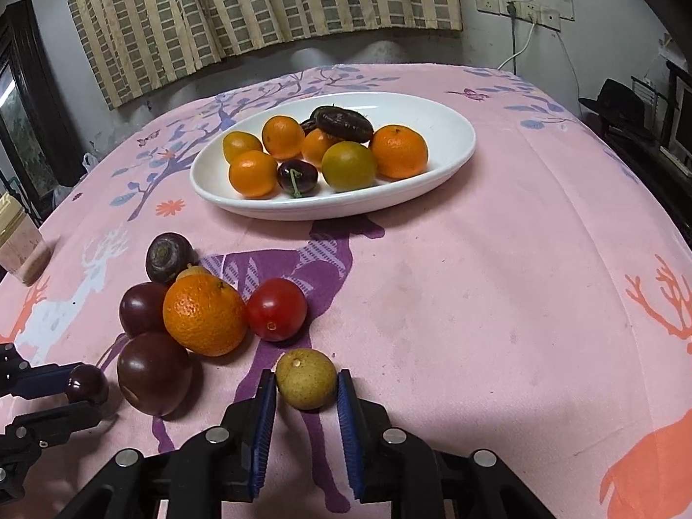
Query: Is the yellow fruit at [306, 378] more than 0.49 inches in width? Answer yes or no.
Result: yes
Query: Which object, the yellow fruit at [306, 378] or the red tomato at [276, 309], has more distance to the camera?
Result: the red tomato
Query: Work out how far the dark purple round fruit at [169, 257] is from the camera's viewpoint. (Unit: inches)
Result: I'd estimate 7.3 inches.
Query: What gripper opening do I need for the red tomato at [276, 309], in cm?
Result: 2.8 centimetres, roughly.
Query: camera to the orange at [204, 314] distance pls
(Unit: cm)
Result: Approximately 12.9 centimetres.
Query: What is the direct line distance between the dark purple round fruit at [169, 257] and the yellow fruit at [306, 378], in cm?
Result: ~13.2 centimetres
